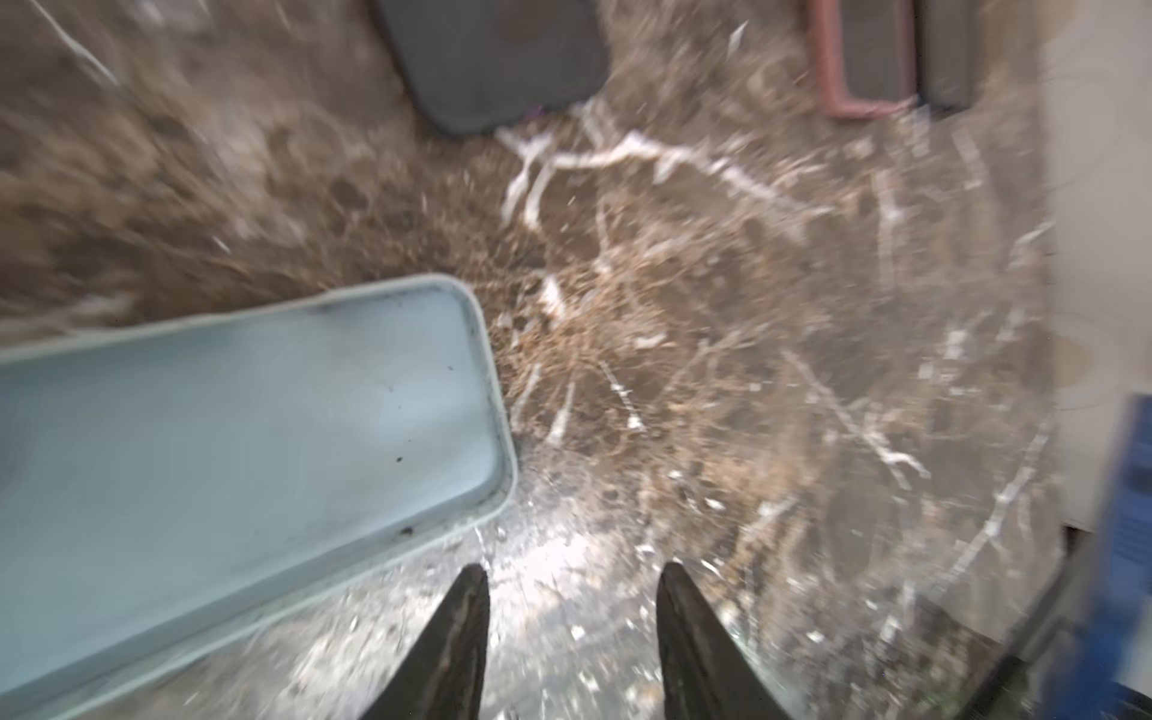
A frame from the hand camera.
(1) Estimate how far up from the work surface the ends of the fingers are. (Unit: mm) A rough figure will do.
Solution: 53 millimetres.
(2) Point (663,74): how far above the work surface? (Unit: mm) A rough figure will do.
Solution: 0 millimetres.
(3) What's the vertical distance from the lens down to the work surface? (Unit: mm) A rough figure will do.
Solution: 136 millimetres.
